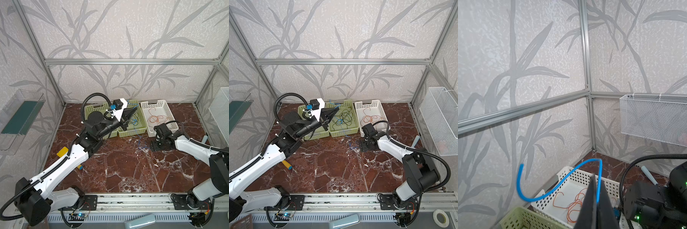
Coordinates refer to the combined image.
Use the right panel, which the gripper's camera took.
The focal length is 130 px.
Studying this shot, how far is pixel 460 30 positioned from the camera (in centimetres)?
43.0

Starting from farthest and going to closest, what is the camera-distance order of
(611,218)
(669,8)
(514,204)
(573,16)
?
(573,16) > (514,204) > (669,8) > (611,218)

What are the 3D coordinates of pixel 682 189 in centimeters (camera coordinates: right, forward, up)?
(19.9, 19.9, -12.8)

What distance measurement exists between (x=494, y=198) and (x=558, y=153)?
0.991 ft

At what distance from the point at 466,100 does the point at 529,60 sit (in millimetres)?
249

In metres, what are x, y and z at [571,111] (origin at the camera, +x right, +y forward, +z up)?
(-0.001, 0.775, 0.020)

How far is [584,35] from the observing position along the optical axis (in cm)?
74.3

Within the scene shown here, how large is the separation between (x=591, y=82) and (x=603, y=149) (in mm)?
452

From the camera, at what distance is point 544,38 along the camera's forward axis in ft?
1.98

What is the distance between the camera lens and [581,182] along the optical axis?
60.9 cm

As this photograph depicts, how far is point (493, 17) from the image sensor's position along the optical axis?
1.556 feet

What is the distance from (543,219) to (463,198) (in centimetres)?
25.8

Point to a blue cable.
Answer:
(549, 193)

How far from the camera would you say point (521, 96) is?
1.867 feet

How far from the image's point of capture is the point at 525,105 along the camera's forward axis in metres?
0.55

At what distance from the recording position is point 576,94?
2.455 ft

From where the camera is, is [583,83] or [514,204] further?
[583,83]
